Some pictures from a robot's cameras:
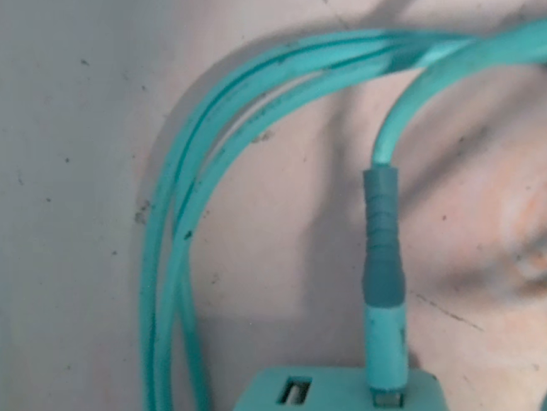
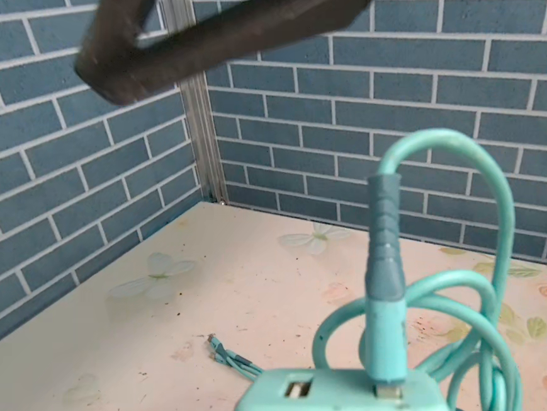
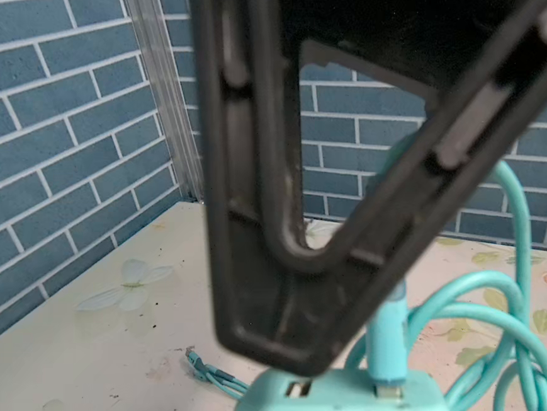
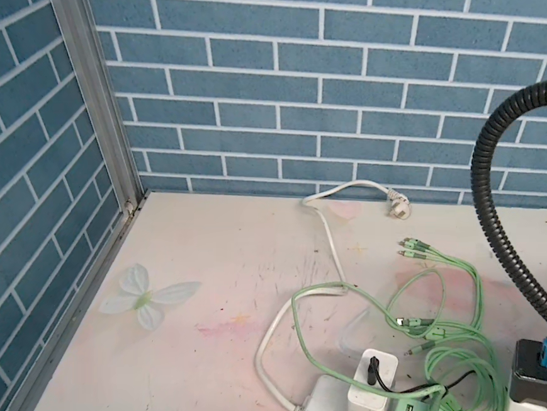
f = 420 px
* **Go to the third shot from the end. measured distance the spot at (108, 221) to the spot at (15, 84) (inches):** 8
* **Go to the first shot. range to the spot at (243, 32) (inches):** 4
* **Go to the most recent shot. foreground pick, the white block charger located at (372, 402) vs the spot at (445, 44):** white block charger located at (372, 402)
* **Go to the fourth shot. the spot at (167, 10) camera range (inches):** 25
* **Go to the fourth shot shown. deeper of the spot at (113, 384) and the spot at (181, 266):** spot at (181, 266)
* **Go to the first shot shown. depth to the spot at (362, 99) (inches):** 4
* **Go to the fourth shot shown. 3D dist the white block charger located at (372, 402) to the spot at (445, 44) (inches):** 19
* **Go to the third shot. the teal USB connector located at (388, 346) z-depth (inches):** 3
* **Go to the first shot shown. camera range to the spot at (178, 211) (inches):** 4
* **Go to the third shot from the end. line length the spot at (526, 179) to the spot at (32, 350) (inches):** 26
